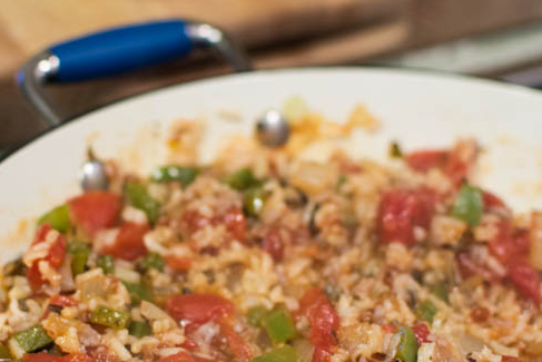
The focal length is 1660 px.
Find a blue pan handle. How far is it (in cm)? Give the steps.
Location: (120, 56)
Edges: (16, 78), (225, 33)
Span in the image = √((225 − 16)² + (78 − 33)²) = 214 px
True span ≈ 8.1 cm
Depth = focal length × true span ÷ span in the image = 1660 × 8.1 ÷ 214 = 62.8 cm
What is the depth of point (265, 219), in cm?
61.0
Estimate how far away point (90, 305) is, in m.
0.567
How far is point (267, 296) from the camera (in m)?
0.583
